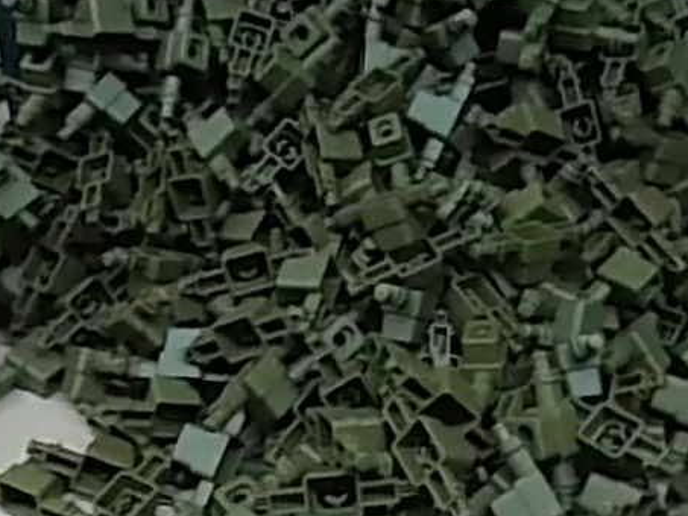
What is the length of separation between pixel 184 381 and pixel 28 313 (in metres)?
0.10

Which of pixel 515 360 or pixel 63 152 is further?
pixel 63 152

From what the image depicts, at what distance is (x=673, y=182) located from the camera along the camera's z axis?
530 millimetres

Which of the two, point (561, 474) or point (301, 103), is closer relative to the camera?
point (561, 474)

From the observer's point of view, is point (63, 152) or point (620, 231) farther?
point (63, 152)

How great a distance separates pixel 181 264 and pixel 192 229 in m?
0.02

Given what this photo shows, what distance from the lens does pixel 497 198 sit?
0.50 metres

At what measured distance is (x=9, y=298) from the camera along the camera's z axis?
0.53 meters

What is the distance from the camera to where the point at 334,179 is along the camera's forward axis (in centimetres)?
52.0

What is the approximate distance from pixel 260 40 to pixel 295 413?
20.5 centimetres

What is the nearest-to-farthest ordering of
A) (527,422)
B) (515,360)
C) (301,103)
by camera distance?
(527,422)
(515,360)
(301,103)

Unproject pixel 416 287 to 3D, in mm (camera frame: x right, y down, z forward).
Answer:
(35, 14, 477)

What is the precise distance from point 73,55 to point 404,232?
0.21 meters

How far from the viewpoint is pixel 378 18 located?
0.56 m

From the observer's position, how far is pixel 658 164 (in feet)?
1.71

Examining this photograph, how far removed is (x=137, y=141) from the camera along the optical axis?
0.58 metres

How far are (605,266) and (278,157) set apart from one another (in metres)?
0.18

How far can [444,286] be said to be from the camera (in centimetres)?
48.8

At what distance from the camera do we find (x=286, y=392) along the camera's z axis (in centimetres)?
45.0

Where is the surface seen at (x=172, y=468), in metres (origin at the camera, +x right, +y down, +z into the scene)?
(-0.078, 0.096, 0.460)

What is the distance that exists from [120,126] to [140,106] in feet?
0.06

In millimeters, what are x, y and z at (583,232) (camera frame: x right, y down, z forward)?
(124, -13, 520)

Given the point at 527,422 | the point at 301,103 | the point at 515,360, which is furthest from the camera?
the point at 301,103
